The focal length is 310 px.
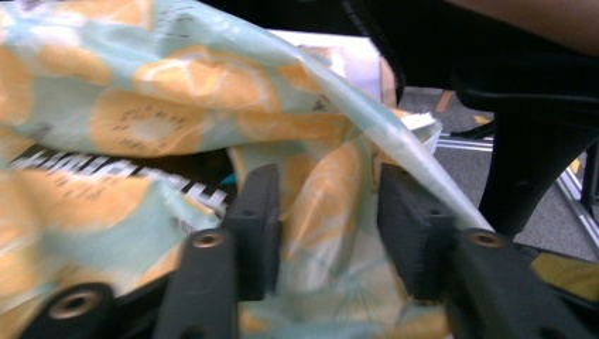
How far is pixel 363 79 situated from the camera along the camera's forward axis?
0.308 metres

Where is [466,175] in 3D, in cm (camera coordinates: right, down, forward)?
(63.6, 2.3, 116.2)

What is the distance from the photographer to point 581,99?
0.865ft

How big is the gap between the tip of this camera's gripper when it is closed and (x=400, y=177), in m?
0.030

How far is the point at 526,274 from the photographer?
0.186ft

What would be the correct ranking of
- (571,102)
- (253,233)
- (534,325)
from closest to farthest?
(534,325), (253,233), (571,102)

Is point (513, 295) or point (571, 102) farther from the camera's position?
point (571, 102)

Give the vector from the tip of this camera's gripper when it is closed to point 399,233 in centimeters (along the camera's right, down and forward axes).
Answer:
(1.8, 1.0, -2.9)

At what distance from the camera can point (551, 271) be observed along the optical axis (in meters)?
0.273

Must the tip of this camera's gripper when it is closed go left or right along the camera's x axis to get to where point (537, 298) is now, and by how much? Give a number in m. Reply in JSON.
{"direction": "right", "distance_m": 0.030}

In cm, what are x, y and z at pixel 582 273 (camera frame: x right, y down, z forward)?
(24.9, 9.1, 26.8)

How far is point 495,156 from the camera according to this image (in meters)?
0.356

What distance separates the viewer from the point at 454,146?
1.265 m

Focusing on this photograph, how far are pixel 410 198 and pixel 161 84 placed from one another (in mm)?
113

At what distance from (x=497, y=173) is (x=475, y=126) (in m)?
1.118

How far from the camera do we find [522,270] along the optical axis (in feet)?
0.190

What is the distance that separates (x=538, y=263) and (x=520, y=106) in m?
0.148

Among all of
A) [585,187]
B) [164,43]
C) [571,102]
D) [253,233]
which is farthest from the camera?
[585,187]

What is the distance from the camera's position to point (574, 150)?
12.87 inches

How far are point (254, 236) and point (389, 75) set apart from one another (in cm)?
29.0

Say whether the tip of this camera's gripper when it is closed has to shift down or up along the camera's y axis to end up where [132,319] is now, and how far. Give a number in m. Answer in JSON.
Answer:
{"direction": "down", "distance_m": 0.022}

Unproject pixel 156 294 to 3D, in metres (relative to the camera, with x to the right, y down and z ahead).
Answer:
(-0.029, 0.026, 0.062)

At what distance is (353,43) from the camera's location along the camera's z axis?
1.164 ft

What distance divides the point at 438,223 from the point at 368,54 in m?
0.304

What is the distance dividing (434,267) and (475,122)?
1496mm

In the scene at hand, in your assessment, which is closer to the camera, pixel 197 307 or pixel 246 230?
pixel 197 307

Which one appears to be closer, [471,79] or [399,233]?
[399,233]
